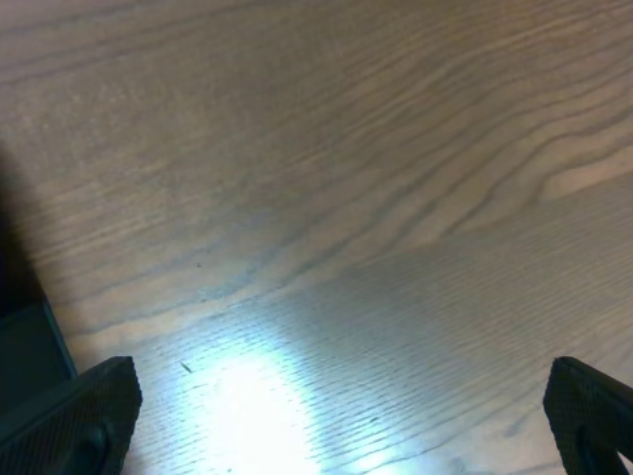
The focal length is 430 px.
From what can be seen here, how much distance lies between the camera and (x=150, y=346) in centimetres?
32.1

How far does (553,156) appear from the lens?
309 mm

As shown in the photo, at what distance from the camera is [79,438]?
0.077 m

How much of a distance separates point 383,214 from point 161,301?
17.3 cm

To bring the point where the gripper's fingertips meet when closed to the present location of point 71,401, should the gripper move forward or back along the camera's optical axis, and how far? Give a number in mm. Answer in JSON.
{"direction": "back", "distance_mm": 18}

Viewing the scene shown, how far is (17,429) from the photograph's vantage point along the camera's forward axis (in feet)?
0.225

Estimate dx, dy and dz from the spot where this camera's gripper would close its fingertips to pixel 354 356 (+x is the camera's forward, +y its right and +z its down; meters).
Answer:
(0.233, 0.024, 0.057)

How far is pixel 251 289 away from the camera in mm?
317

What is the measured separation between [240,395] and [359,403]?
3.62 inches

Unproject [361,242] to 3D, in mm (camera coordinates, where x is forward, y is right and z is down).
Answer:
(314, 34, 3)

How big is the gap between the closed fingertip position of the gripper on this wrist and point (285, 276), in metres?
0.223

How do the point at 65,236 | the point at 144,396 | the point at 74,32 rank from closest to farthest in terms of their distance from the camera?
1. the point at 74,32
2. the point at 65,236
3. the point at 144,396

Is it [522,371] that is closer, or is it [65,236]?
[65,236]

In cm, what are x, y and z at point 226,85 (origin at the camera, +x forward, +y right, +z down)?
(29.4, -6.1, -10.4)

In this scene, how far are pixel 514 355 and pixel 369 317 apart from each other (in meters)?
0.123

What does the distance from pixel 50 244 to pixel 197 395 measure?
150mm

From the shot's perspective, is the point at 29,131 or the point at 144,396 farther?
the point at 144,396

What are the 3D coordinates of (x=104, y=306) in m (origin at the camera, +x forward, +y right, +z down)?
(0.315, -0.152, 0.050)

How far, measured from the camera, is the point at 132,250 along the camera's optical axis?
1.015 feet

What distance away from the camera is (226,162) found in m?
0.302

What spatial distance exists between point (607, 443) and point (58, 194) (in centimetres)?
33.0

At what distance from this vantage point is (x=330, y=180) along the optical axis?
306mm

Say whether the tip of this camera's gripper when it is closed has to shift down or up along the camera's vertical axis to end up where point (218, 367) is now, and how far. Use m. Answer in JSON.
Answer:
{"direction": "down", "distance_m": 0.063}

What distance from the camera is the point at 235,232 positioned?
1.017 feet

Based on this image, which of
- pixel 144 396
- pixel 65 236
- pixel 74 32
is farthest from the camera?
pixel 144 396

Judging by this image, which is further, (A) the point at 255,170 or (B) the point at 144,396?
(B) the point at 144,396

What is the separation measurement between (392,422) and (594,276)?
0.198 m
